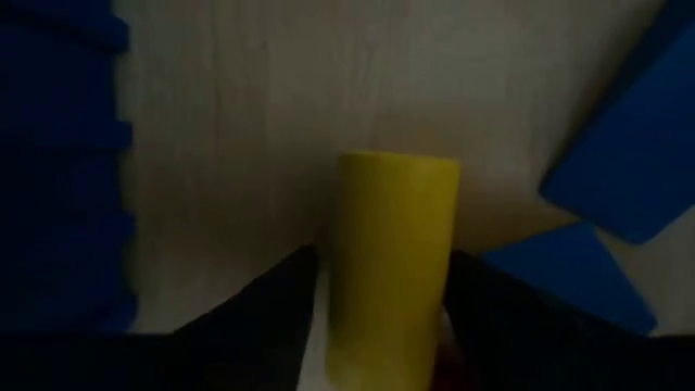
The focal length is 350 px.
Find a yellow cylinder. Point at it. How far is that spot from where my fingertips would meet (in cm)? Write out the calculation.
Where the fingertips would meet: pixel (382, 259), depth ≈ 11.0 cm
Yellow cylinder: pixel (399, 188), depth ≈ 7.9 cm
Forward = object depth - fingertip depth = 7.9 - 11.0 = -3.1 cm
Right of the fingertips ≈ 0.1 cm
Down from the fingertips ≈ -2.1 cm
Straight-line distance = √(forward² + right² + down²) = √((-3.1)² + 0.1² + (-2.1)²) = 3.7 cm
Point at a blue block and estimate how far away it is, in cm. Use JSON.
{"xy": [560, 261], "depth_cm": 8.6}
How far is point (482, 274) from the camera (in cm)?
8.3
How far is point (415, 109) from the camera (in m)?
0.09
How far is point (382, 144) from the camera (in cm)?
9.7
